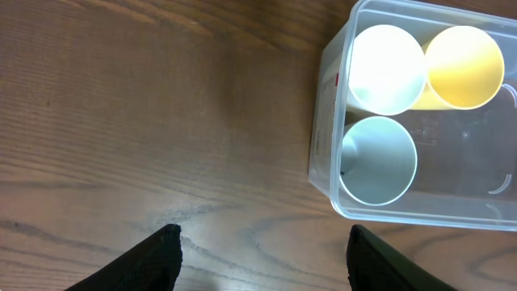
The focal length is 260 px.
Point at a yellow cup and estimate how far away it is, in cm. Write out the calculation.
Position in the image: (464, 56)
Edge pixels: (457, 26), (457, 108)
Size in pixels = 108 - 26 = 82 px
Actual size ≈ 7.3 cm
Depth = focal length · actual size / size in pixels = 260 · 7.3 / 82 = 23.1 cm
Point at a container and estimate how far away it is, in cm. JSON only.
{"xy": [460, 195], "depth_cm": 33.8}
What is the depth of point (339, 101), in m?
0.213
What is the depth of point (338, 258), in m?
0.318
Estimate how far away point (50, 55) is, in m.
0.265
